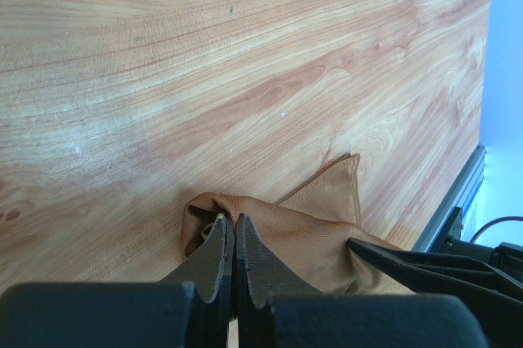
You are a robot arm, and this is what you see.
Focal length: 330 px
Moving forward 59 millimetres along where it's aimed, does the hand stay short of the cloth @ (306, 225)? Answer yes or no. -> No
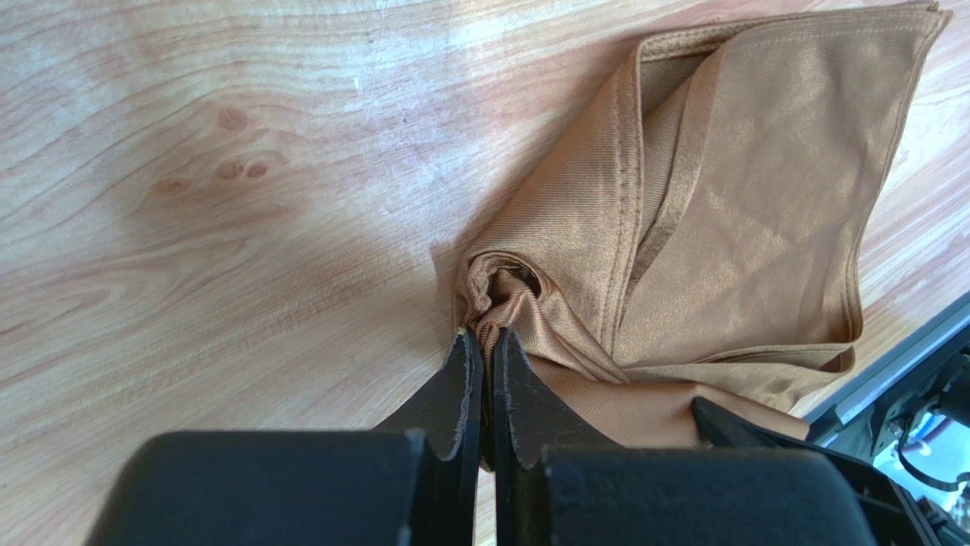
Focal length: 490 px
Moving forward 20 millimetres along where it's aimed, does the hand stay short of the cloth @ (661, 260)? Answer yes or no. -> Yes
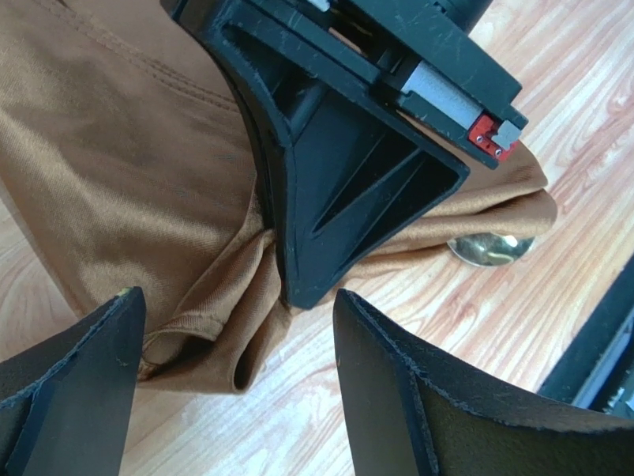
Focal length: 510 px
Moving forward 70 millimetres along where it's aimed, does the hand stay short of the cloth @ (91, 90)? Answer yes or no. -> Yes
